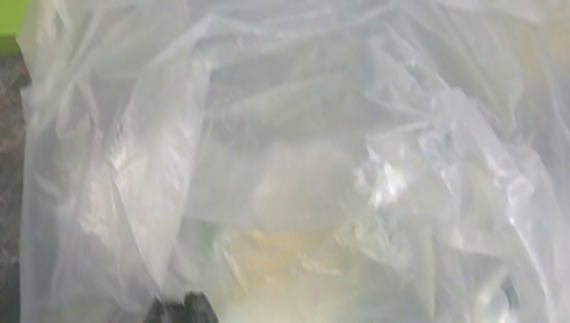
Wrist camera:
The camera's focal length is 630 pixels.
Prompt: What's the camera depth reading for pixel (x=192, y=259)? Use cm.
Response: Approximately 15.5 centimetres.

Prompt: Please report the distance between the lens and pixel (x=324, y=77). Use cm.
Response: Approximately 17.5 centimetres.

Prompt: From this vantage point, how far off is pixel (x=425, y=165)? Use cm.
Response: Approximately 18.5 centimetres.

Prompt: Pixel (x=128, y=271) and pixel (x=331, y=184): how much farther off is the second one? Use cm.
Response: Approximately 3.4 centimetres.

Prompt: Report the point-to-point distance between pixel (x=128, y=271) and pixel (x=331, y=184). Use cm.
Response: Approximately 6.2 centimetres.

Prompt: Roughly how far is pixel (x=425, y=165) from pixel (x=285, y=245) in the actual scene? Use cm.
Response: Approximately 4.7 centimetres.

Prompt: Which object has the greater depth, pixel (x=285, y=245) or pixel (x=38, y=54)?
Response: Pixel (x=285, y=245).

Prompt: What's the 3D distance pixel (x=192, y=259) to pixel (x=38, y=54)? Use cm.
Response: Approximately 6.1 centimetres.

